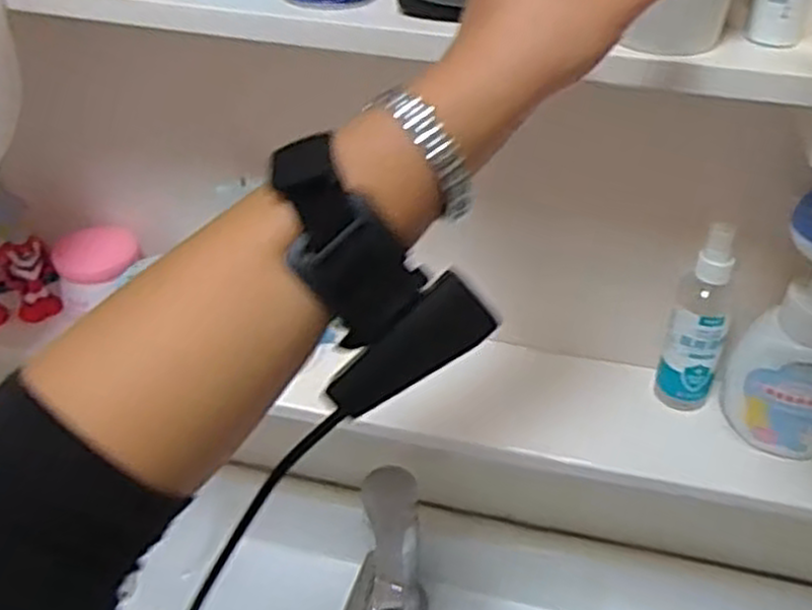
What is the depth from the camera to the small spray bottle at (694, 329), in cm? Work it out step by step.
Edge pixels: (727, 225), (675, 410)
Real span parallel to the image plane ~ 12.6 cm
Apparent span = sqrt((727 - 675)**2 + (410 - 225)**2) = 192 px
Focal length ~ 790 px
Depth = focal length * real span / apparent span = 790 * 12.6 / 192 = 51.8 cm
